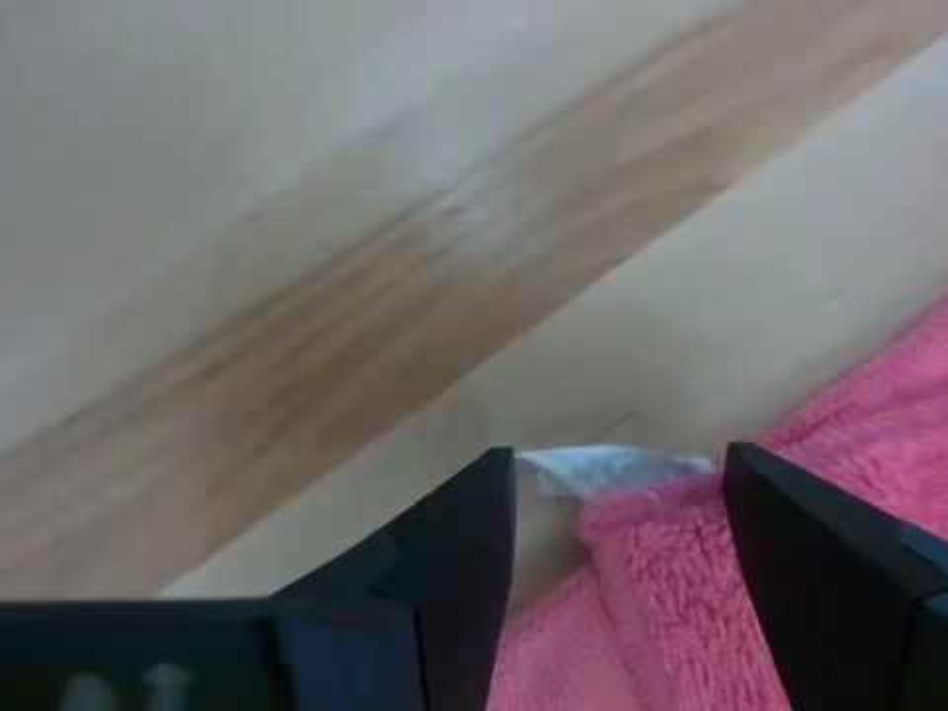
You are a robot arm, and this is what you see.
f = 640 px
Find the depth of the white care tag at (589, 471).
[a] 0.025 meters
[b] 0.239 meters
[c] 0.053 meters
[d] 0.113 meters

d

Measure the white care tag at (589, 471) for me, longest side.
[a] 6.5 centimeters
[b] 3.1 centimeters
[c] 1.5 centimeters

b

